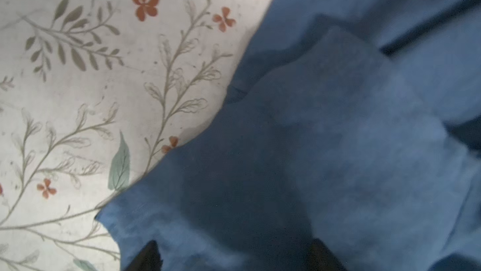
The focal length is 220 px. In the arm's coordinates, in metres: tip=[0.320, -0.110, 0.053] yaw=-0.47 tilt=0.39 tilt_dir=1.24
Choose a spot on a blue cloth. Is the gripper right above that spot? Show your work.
Blue cloth: pixel (405, 40)
Where the gripper would land: (234, 208)
Error right in the picture: about 0.082 m
Error up in the picture: about 0.086 m
Picture right, in the arm's axes = (cos(yaw), sin(yaw)) = (cos(-0.47), sin(-0.47)) = (0.892, -0.453)
Picture up, in the arm's axes = (-sin(yaw), cos(yaw)) = (0.453, 0.892)
Move = error right * picture right + error up * picture up = 0.082 * (0.892, -0.453) + 0.086 * (0.453, 0.892) = (0.112, 0.040) m
New position = tip + move = (0.320, -0.110) + (0.112, 0.040) = (0.432, -0.070) m
Length of the move = sqrt(0.112^2 + 0.040^2) = 0.119 m
Lined up (within 0.02 m)? 0.119 >= 0.02, so no
